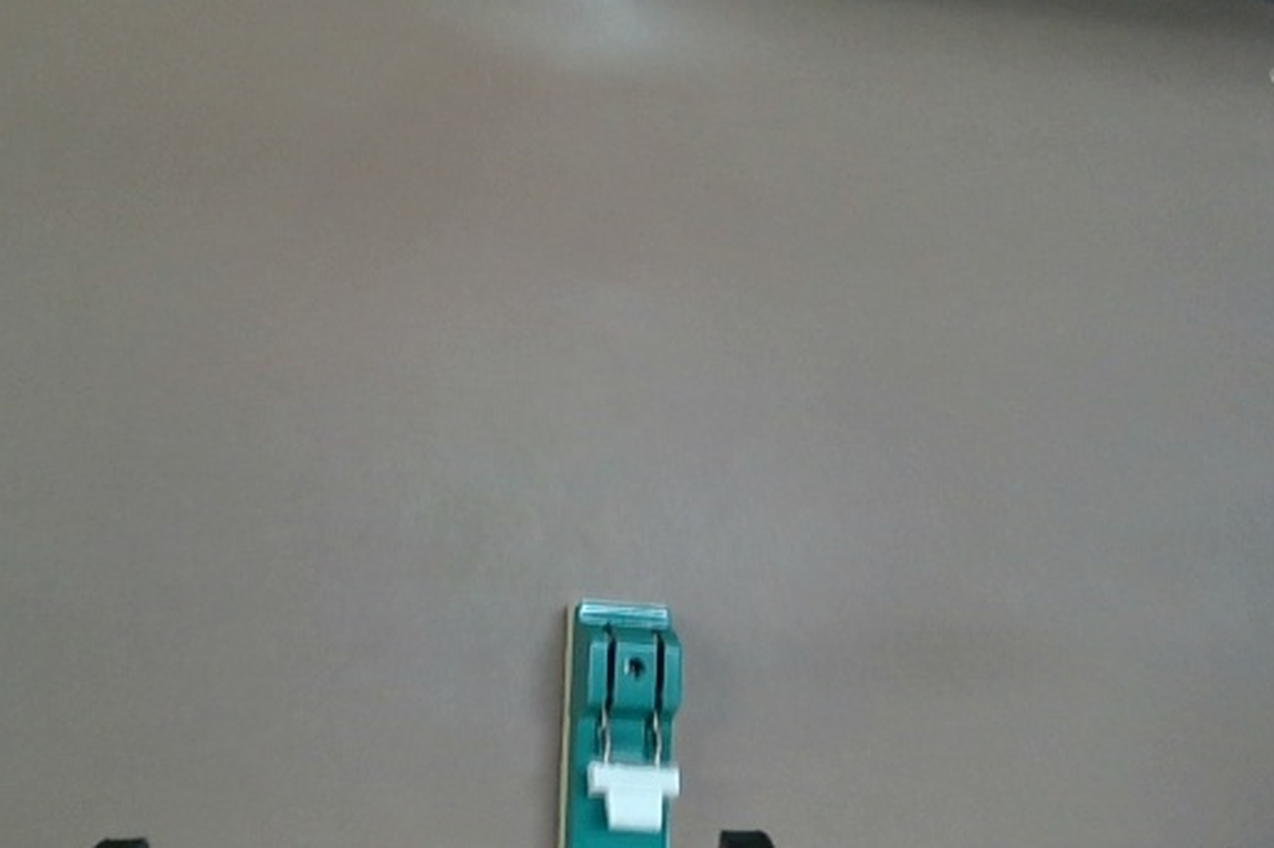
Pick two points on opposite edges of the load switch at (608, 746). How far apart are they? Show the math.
True span ~ 4.7 cm
Opposite edges: (564, 744), (673, 749)
Apparent span = sqrt((673 - 564)**2 + (749 - 744)**2) = 109 px
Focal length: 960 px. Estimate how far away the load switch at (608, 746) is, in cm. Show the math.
Distance from the camera = focal length * true span / apparent span = 960 * 4.7 / 109 = 41.4 cm
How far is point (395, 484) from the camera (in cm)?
45.5
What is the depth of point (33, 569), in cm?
42.6
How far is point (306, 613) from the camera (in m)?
0.438
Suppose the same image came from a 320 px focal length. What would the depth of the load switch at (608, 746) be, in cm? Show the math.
Distance from the camera = focal length * true span / apparent span = 320 * 4.7 / 109 = 13.8 cm
